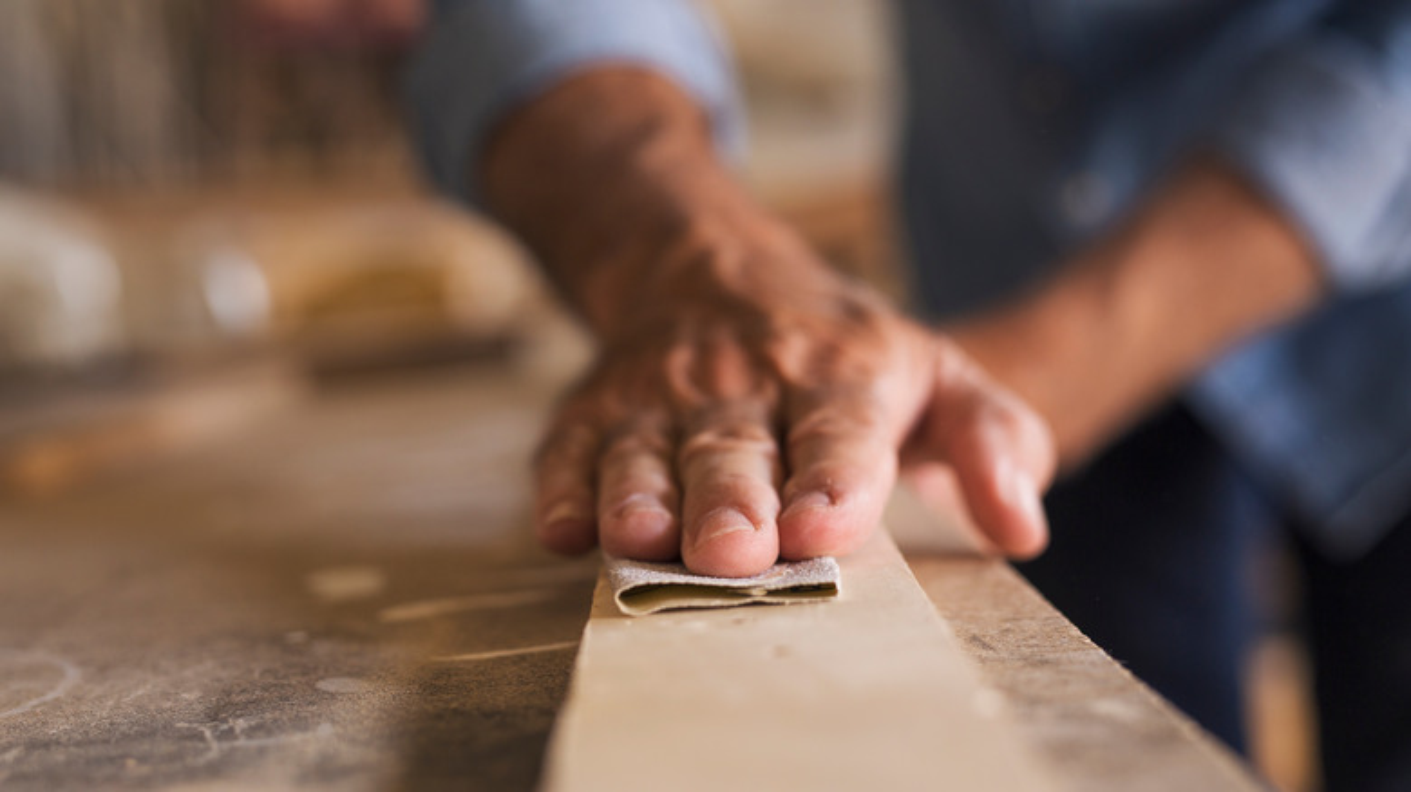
Tell me how far into the scene the folded sandpaper sits, measured from the camera.
Around 0.365 m.
